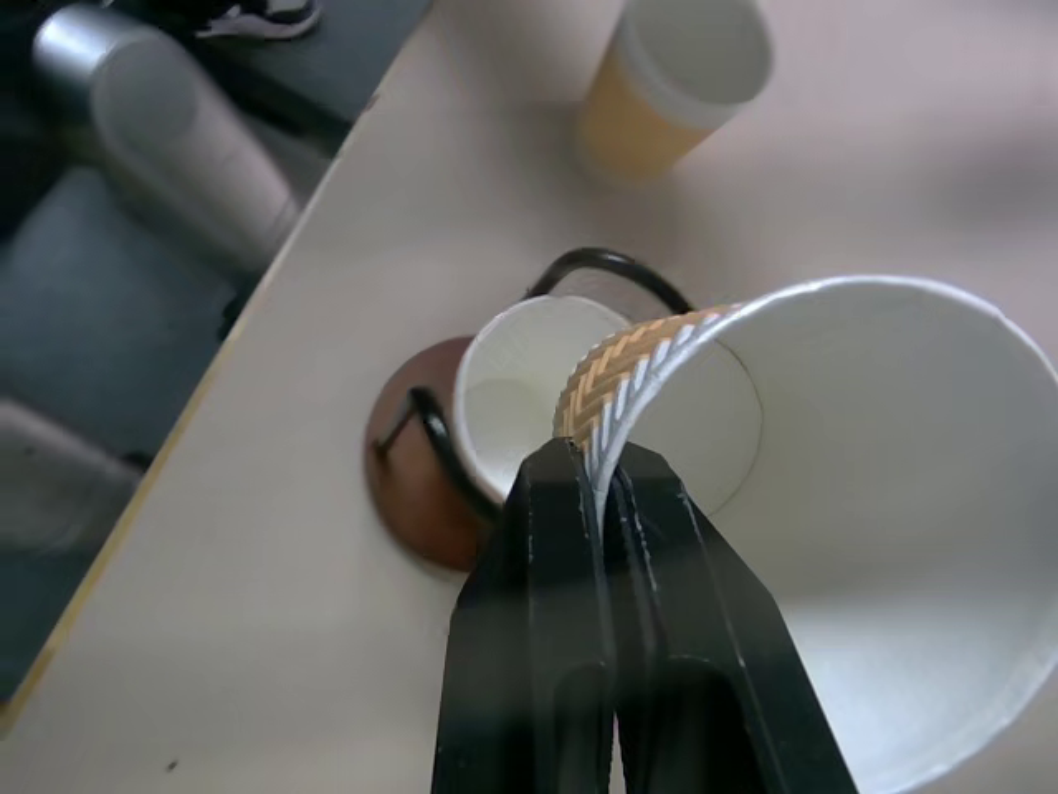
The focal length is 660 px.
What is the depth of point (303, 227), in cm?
29.1
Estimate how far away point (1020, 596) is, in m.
0.09
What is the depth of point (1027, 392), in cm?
7.9
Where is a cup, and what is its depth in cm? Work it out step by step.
Location: (670, 81)
Edge pixels: (604, 56), (734, 113)
Size in pixels = √((734 - 604)² + (113 - 56)²) = 142 px
Actual size ≈ 6.1 cm
Distance from the camera = focal length × actual size / size in pixels = 660 × 6.1 / 142 = 28.4 cm
